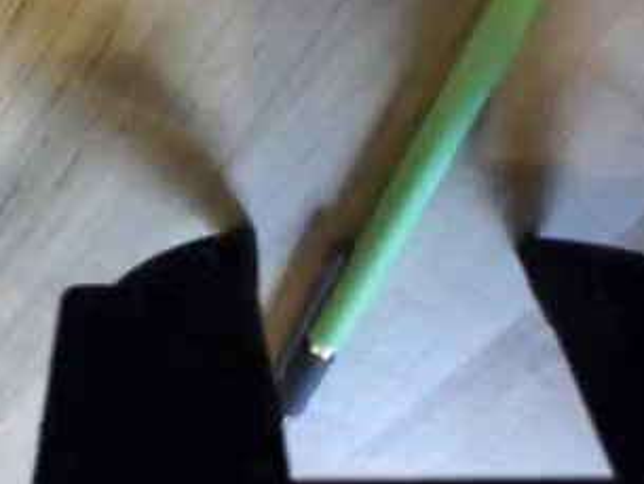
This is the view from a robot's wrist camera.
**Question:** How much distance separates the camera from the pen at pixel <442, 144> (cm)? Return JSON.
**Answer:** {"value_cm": 19.7}

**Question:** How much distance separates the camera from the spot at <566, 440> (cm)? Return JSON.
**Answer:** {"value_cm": 25.1}

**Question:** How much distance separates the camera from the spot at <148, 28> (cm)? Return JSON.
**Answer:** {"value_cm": 18.3}

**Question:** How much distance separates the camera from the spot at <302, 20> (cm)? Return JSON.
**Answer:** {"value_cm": 18.6}

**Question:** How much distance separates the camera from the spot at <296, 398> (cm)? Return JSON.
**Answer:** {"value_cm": 22.6}

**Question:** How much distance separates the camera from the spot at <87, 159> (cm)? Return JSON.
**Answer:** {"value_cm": 19.6}

